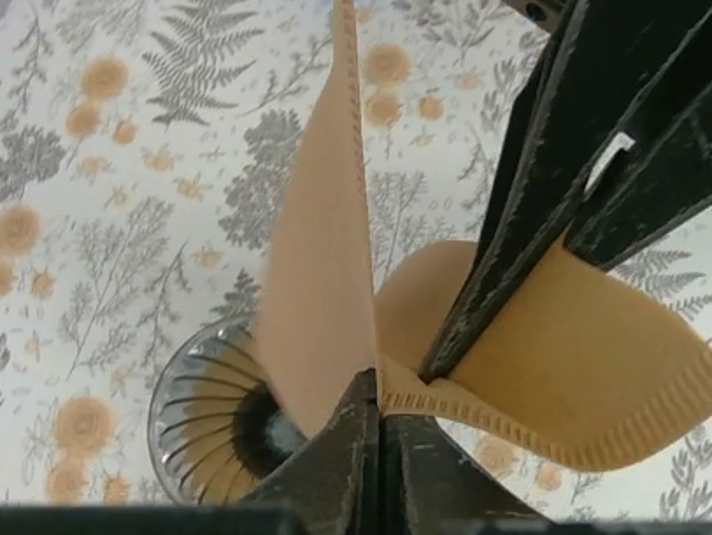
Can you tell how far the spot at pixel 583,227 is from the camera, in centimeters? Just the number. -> 12.1
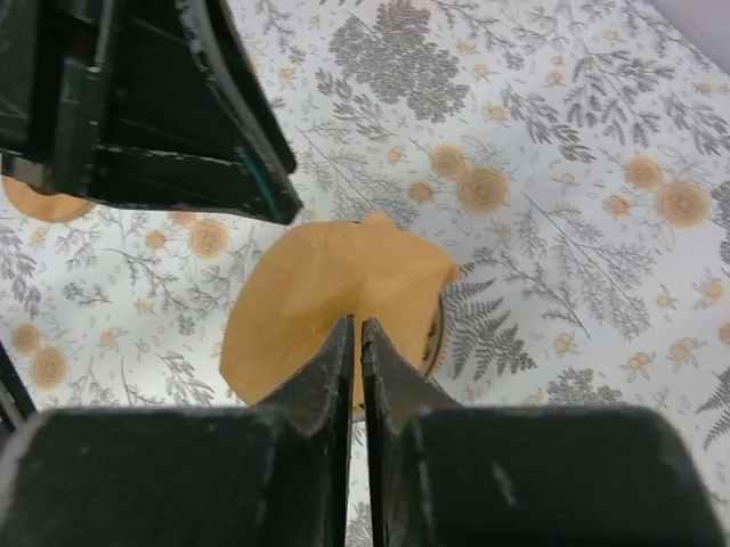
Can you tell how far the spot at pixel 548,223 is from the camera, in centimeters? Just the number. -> 39.9
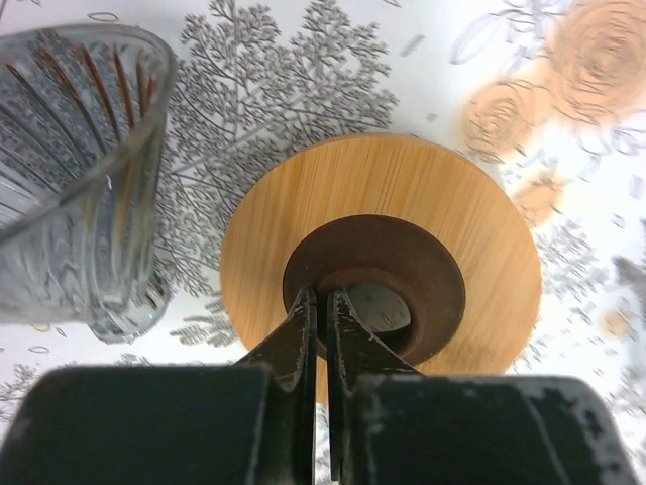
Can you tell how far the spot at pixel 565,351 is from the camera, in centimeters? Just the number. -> 19.5
